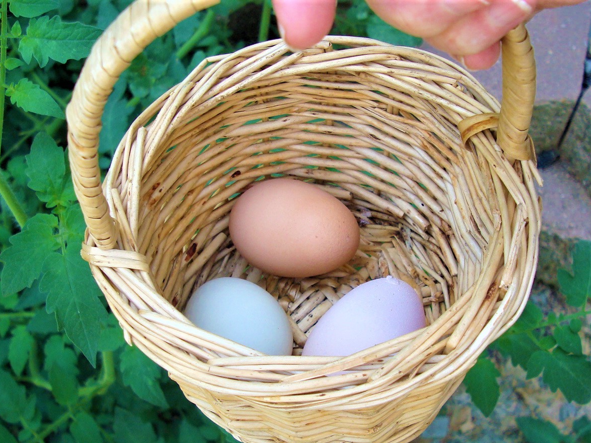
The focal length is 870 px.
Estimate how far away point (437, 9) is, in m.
0.236
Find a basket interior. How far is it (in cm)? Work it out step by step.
Pixel: (329, 149)
Opposite edges: (111, 166), (532, 184)
Size in pixels = √((532 − 111)² + (184 − 166)²) = 421 px
True size ≈ 16.9 cm
Depth = focal length × true size ÷ size in pixels = 870 × 16.9 ÷ 421 = 34.9 cm
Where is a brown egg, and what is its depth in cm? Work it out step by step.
Pixel: (293, 228)
Opposite edges: (231, 215), (358, 243)
Size in pixels = √((358 − 231)² + (243 − 215)²) = 130 px
True size ≈ 5.3 cm
Depth = focal length × true size ÷ size in pixels = 870 × 5.3 ÷ 130 = 35.5 cm
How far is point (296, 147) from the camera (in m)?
0.368
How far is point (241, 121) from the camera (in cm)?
35.1
